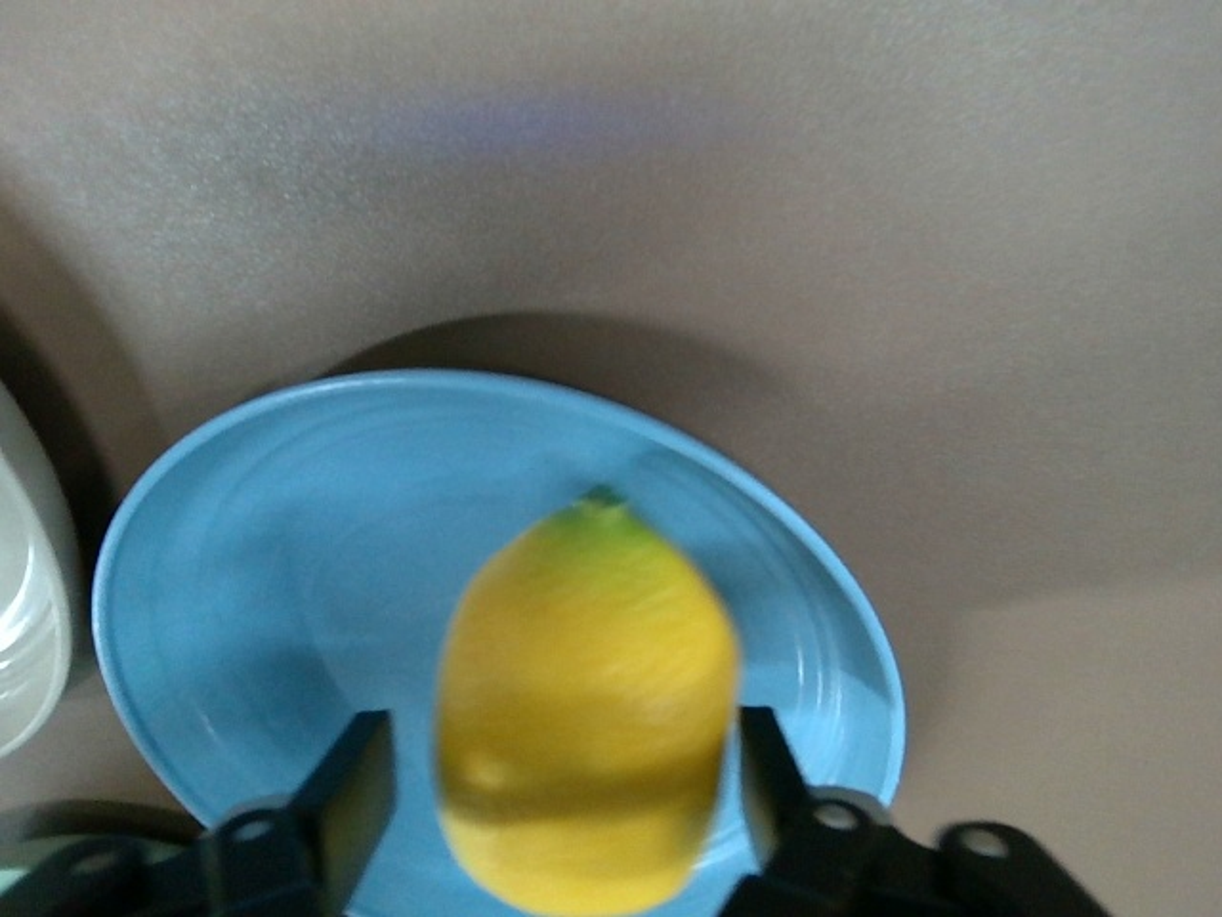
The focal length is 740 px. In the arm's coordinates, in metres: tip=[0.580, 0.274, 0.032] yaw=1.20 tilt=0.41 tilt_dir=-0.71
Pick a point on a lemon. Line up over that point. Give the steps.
Lemon: at (589, 703)
Spot straight below the gripper: (567, 730)
Error right in the picture ~ 0.009 m
Error up in the picture ~ 0.027 m
Picture right, in the arm's axes = (cos(yaw), sin(yaw)) = (cos(1.20), sin(1.20)) = (0.362, 0.932)
Picture up, in the arm's axes = (-sin(yaw), cos(yaw)) = (-0.932, 0.362)
Move = error right * picture right + error up * picture up = 0.009 * (0.362, 0.932) + 0.027 * (-0.932, 0.362) = (-0.022, 0.018) m
Goal = tip + move = (0.580, 0.274) + (-0.022, 0.018) = (0.558, 0.292) m
Distance to move = sqrt((-0.022)**2 + 0.018**2) = 0.028 m
Lined up to begin with (within 0.02 m)? 0.028 >= 0.02, so no
